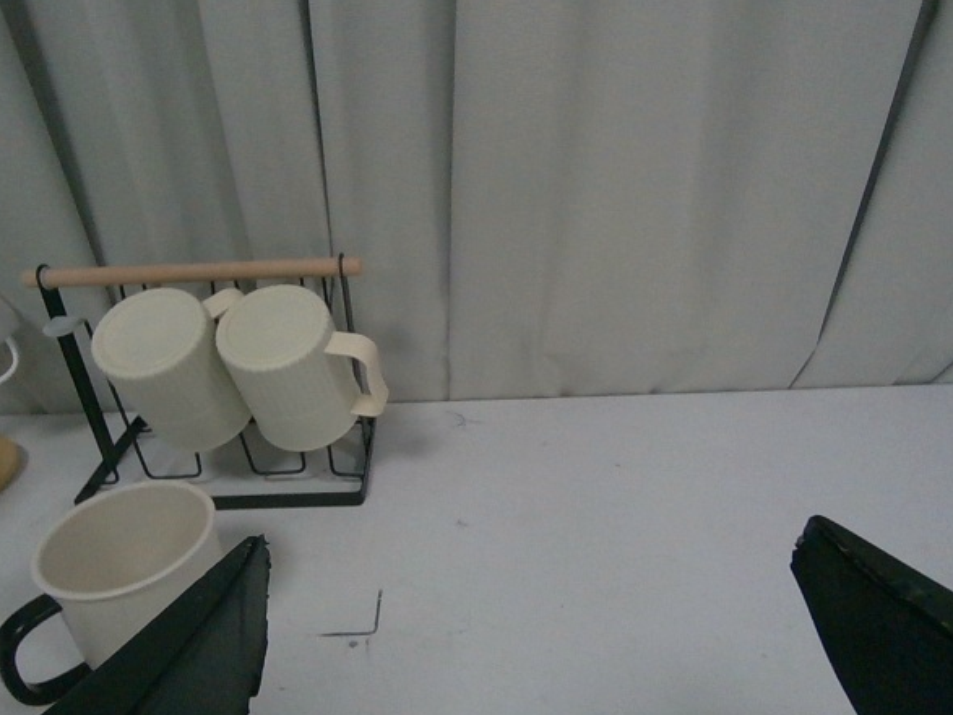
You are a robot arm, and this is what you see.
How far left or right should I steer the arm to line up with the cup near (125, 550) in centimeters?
left 21 centimeters
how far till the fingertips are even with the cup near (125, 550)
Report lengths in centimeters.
around 22 centimeters
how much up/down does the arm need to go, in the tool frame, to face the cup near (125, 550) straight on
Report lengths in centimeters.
down 22 centimeters
